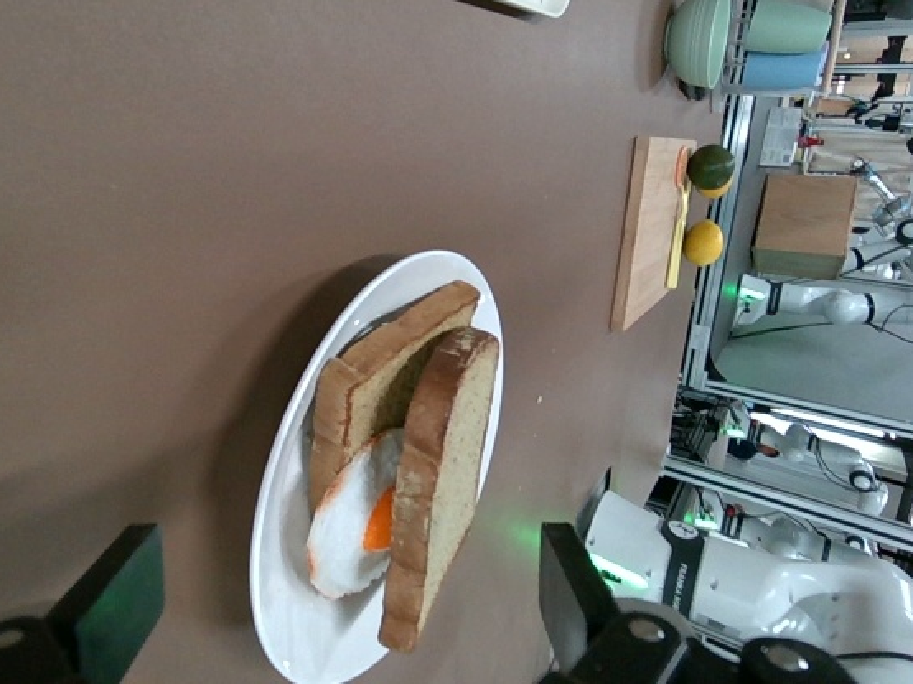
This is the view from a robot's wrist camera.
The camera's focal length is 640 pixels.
Operator: What three-part shift, in the hand's frame, reaches the white plate at pixel <318, 641> in inches?
Robot: left by 1.0 in; down by 4.6 in; forward by 5.2 in
Operator: how much sideways and how much vertical for the gripper to target the fried egg at pixel <348, 543>
(in inches)
Robot: left by 0.4 in; down by 2.5 in
Operator: Is the gripper going to be short of the fried egg at pixel <348, 543> even after moving 2 in in the direction it points? Yes or no?
Robot: yes
